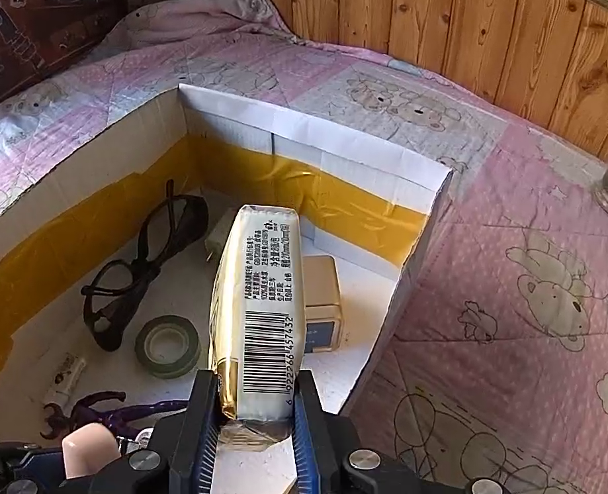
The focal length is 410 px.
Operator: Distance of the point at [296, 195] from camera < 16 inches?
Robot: Yes
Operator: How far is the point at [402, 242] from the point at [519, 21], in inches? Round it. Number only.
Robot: 16
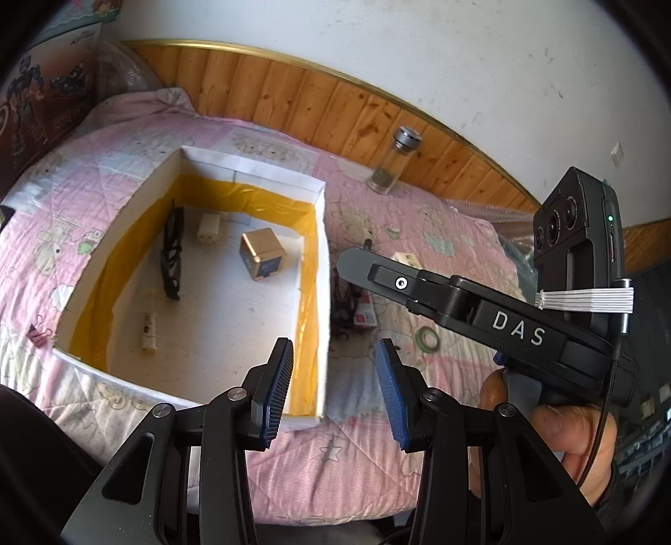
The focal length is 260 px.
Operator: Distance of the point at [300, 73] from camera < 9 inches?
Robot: No
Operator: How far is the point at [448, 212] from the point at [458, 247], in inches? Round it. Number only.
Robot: 7
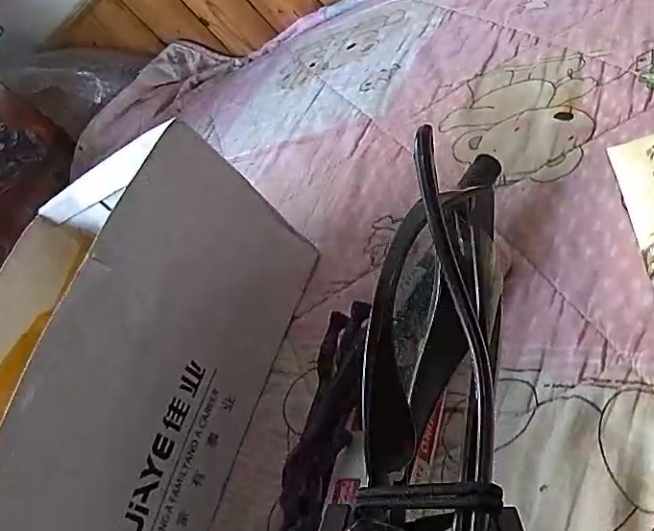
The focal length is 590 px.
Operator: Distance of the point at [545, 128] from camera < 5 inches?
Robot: No
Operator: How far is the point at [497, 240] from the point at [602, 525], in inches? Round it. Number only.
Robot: 6
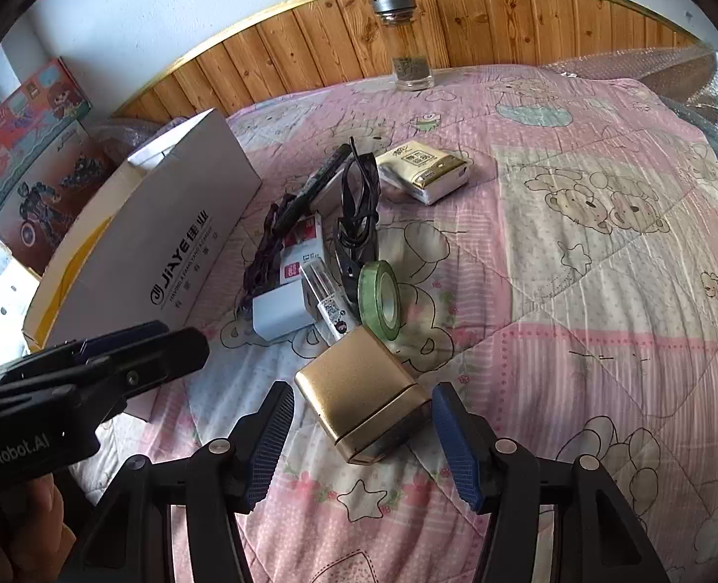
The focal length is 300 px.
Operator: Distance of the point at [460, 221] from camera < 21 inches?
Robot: Yes
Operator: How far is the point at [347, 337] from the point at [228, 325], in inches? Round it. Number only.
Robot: 5
